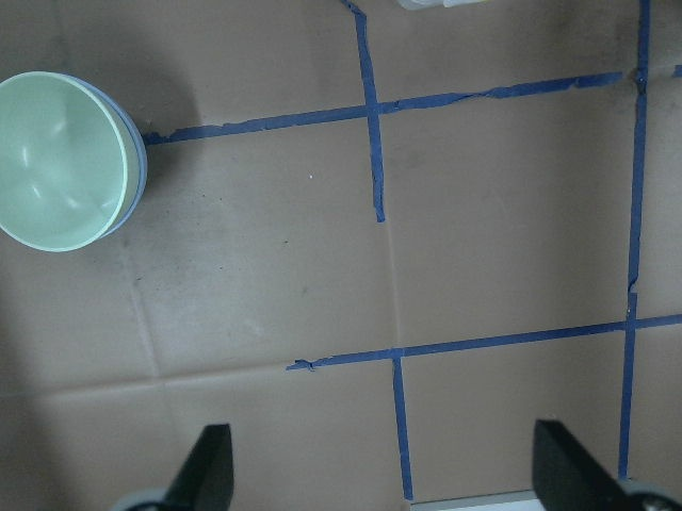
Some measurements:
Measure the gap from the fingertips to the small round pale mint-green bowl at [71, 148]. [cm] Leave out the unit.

39.9

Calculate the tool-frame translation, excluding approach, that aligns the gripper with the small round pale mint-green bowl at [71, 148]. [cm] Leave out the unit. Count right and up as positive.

(-25.0, 12.6)

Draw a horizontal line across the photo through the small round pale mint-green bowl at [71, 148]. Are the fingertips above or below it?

below

